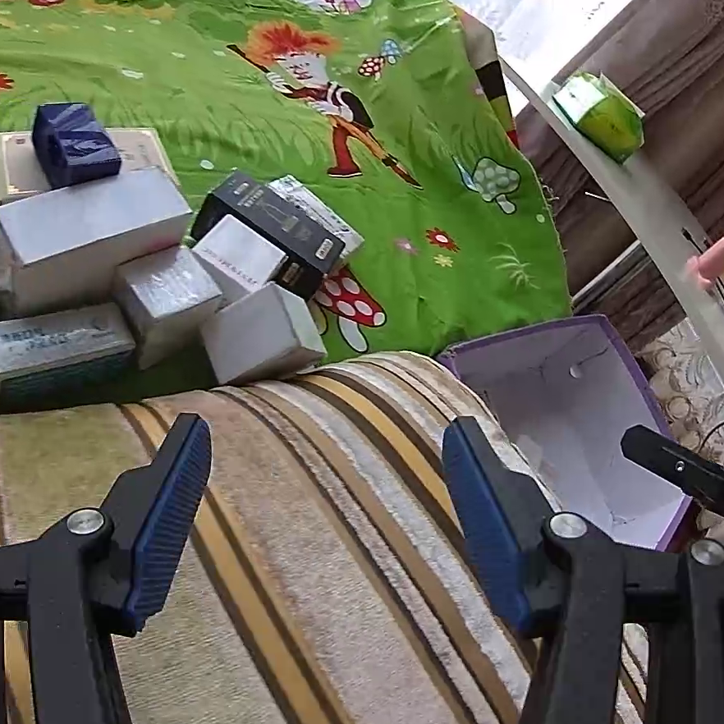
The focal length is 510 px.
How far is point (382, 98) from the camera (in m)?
0.534
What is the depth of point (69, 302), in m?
0.204
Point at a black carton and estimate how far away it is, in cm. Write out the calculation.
Position in the image: (312, 248)
Endpoints: (205, 198), (332, 269)
Apparent size = √((332 − 205)² + (269 − 198)²) = 145 px
True size ≈ 8.4 cm
Depth = focal length × true size / apparent size = 510 × 8.4 / 145 = 29.5 cm
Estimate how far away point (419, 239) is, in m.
0.434
